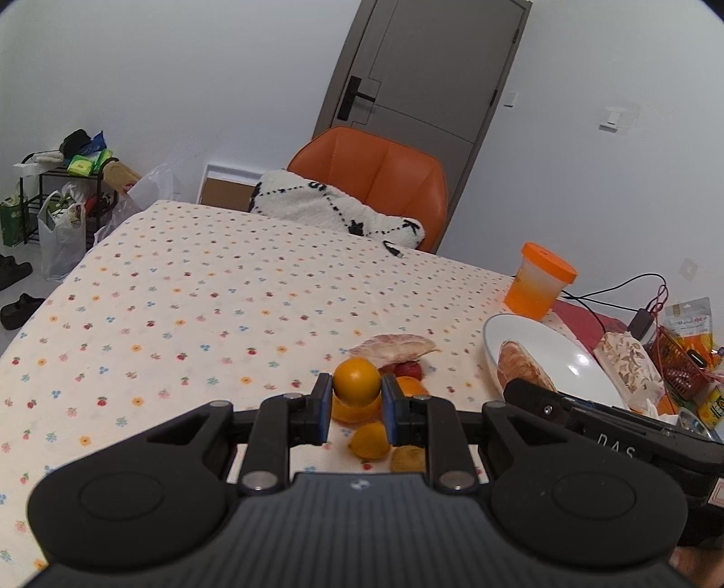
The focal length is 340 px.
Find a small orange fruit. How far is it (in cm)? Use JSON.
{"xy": [355, 378], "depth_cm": 14.5}
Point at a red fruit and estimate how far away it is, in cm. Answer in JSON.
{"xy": [408, 366], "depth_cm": 26.8}
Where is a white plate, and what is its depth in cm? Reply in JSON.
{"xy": [577, 374], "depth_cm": 35.0}
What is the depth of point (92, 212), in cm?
121.3
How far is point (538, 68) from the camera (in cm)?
117.5
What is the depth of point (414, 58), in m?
1.325
